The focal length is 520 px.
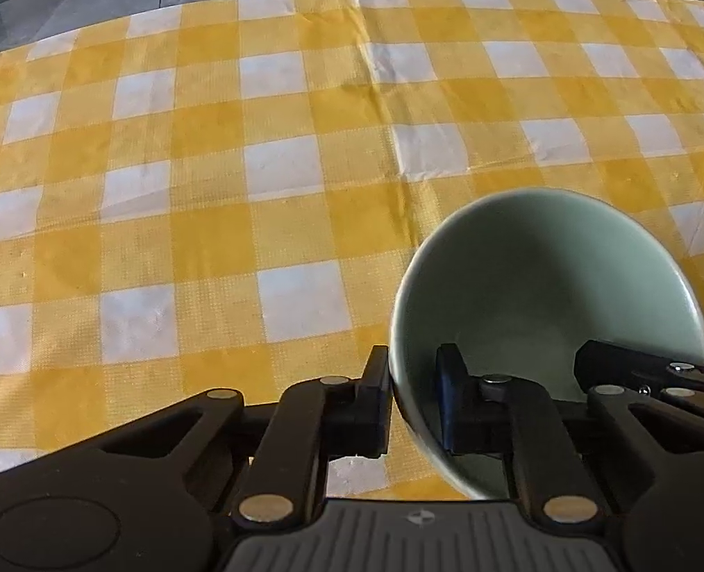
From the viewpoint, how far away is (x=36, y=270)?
0.184 m

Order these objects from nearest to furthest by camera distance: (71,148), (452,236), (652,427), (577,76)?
(652,427) → (452,236) → (71,148) → (577,76)

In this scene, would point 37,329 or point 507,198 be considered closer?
point 507,198

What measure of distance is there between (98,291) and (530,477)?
17.0cm

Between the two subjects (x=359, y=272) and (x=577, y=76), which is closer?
(x=359, y=272)

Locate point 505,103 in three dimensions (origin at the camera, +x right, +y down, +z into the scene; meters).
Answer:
(0.072, -0.087, 0.229)

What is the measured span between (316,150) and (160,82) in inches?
3.48

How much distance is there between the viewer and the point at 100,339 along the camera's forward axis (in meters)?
0.176

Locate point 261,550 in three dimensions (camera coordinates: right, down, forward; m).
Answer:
(-0.012, 0.032, 0.056)

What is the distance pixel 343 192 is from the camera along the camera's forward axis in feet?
0.671

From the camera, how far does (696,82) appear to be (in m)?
0.250

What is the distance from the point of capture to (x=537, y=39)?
0.249m

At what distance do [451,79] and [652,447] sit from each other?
0.207m

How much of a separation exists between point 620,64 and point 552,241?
0.172m

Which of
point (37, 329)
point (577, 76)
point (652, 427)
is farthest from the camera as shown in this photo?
point (577, 76)

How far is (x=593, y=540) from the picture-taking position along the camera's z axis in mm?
54

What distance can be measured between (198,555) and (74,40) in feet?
0.906

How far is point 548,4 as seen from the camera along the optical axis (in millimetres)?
264

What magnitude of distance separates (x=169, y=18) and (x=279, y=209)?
0.138 meters

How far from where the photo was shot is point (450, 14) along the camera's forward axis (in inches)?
9.91

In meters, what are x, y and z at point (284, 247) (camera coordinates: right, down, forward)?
(-0.026, -0.014, 0.194)

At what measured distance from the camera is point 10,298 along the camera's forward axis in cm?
17.9

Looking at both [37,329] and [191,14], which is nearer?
[37,329]
